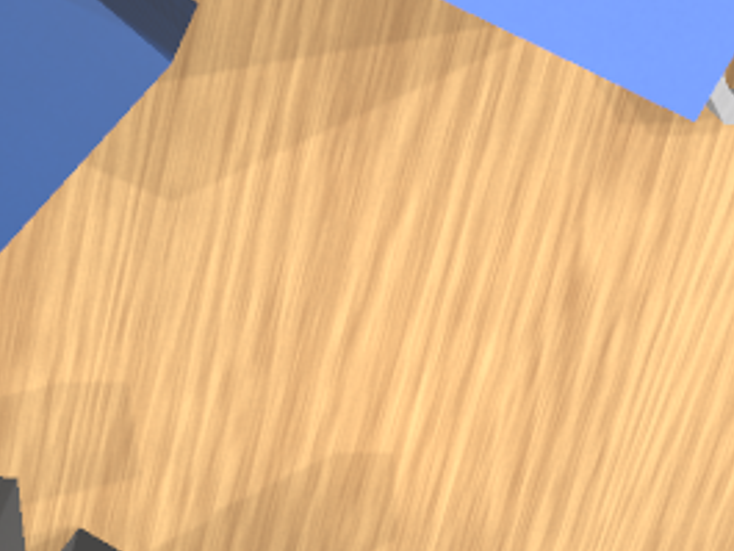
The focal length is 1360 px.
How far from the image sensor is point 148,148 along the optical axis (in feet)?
0.642

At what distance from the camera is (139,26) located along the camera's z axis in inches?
6.17

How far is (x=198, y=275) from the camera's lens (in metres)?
0.204

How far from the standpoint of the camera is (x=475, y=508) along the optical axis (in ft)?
0.723

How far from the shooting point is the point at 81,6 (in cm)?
15.2
